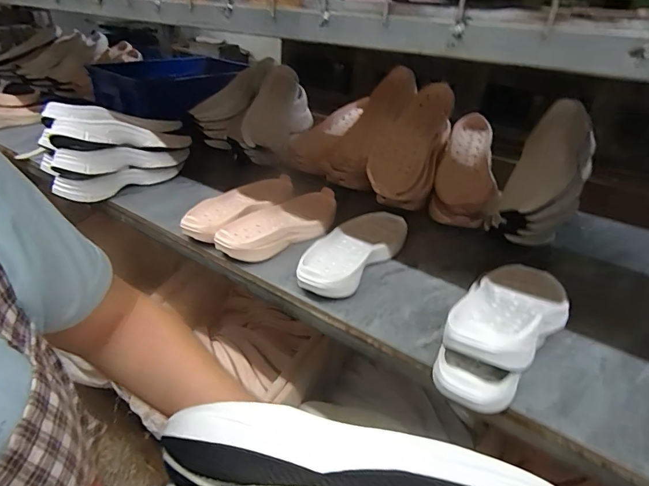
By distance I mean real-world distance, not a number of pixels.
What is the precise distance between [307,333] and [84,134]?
815mm

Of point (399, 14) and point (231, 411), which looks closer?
point (231, 411)

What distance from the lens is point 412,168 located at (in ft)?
2.521

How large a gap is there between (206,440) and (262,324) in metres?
1.050

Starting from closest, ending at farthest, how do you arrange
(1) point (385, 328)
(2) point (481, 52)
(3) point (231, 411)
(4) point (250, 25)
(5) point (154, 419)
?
(3) point (231, 411), (2) point (481, 52), (4) point (250, 25), (1) point (385, 328), (5) point (154, 419)

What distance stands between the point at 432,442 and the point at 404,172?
0.576m

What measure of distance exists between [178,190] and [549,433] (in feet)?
2.644

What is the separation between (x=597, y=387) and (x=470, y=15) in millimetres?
434

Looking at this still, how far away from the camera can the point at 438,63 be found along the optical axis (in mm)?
2132

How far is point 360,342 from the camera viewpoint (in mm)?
562

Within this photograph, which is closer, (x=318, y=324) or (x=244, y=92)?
(x=318, y=324)

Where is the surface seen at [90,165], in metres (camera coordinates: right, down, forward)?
(-0.457, -0.150, 0.778)

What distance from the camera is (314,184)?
1.010 metres

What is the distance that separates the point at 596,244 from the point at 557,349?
1.264ft

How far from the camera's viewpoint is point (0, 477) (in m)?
0.185

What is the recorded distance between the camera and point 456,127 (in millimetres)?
946

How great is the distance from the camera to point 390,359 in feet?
1.810

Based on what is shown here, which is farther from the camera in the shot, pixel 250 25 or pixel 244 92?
pixel 244 92

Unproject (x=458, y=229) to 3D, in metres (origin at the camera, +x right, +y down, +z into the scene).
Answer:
(0.265, -0.027, 0.825)

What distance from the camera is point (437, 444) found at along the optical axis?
10.51 inches

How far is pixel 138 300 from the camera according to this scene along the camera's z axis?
0.387 m

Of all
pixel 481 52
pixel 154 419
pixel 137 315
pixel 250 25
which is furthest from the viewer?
pixel 154 419

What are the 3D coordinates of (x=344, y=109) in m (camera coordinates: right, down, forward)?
(0.052, -0.354, 1.093)
